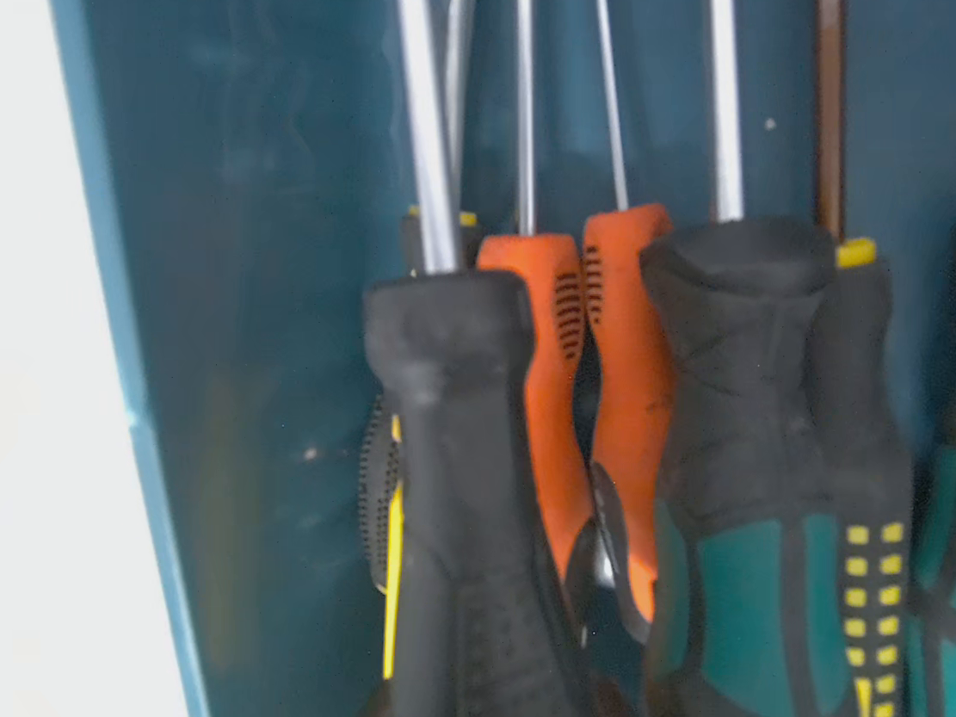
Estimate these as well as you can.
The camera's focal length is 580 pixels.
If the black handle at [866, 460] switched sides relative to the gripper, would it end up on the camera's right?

No.

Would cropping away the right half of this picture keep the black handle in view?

No.

